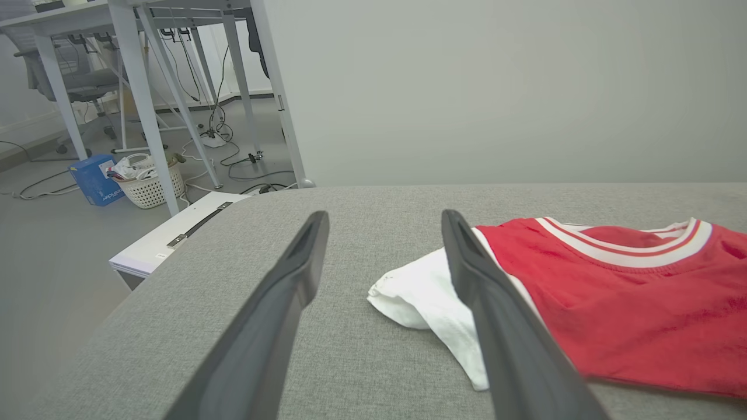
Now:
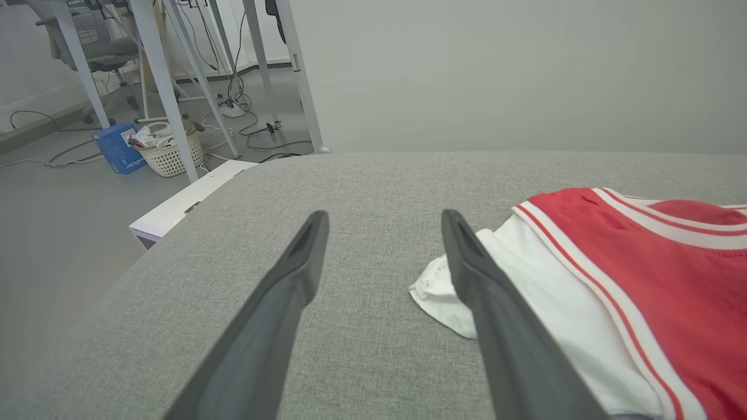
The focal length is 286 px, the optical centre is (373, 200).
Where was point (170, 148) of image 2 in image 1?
[150, 180]
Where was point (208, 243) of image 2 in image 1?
[200, 276]
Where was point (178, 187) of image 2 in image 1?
[158, 219]
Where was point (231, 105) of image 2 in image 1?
[212, 135]
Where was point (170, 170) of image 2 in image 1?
[149, 202]
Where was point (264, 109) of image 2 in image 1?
[245, 140]
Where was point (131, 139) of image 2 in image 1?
[110, 171]
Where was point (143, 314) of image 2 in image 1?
[142, 345]
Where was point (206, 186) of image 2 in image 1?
[189, 218]
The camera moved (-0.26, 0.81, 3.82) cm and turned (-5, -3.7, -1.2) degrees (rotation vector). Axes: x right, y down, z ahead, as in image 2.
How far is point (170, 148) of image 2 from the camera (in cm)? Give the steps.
Match in image 1: (150, 180)
Lens distortion: small
Corrected for the turn = (150, 180) rotated by (5, 3.7, 1.2) degrees = (177, 152)
Parallax in x = 177 - 170 = 7 px, too small to triangulate
Depth ≈ 114.0 cm
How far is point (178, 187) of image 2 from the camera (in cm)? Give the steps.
Match in image 1: (158, 219)
Lens distortion: small
Corrected for the turn = (158, 219) rotated by (5, 3.7, 1.2) degrees = (186, 190)
Parallax in x = 186 - 178 = 8 px, too small to triangulate
Depth ≈ 112.3 cm
